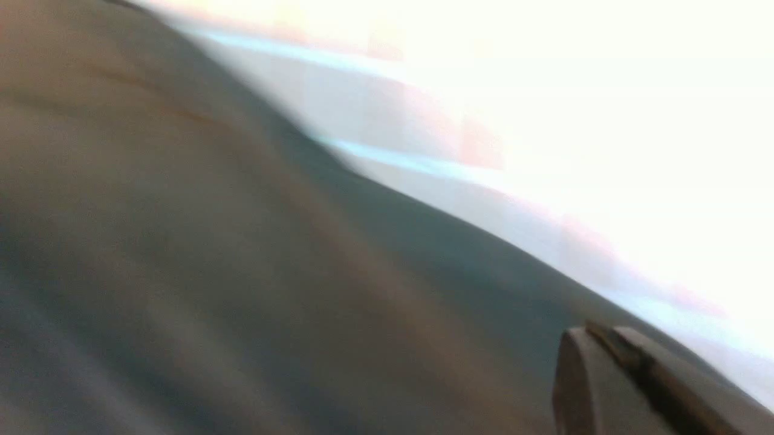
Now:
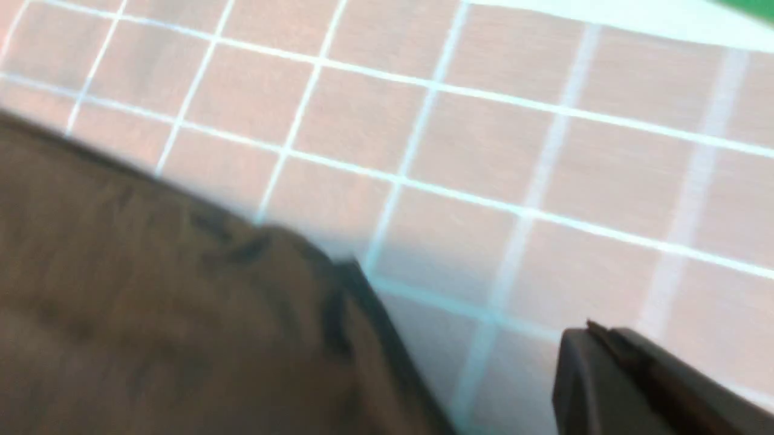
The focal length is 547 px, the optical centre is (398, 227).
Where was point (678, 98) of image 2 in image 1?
out of view
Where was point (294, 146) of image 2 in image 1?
out of view
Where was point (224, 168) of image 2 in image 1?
out of view
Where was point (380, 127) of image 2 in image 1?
out of view
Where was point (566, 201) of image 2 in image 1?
out of view
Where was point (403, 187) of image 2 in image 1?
out of view
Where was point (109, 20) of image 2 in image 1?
out of view
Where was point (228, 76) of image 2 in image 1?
out of view
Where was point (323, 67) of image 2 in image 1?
out of view
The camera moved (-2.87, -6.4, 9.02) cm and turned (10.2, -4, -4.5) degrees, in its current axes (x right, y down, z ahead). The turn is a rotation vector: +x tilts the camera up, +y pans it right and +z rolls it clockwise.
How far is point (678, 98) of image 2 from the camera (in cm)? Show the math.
Match in image 1: out of view, so can't triangulate
Depth ≈ 18.2 cm
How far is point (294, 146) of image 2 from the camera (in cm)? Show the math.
Match in image 1: out of view, so can't triangulate
Depth ≈ 21.2 cm
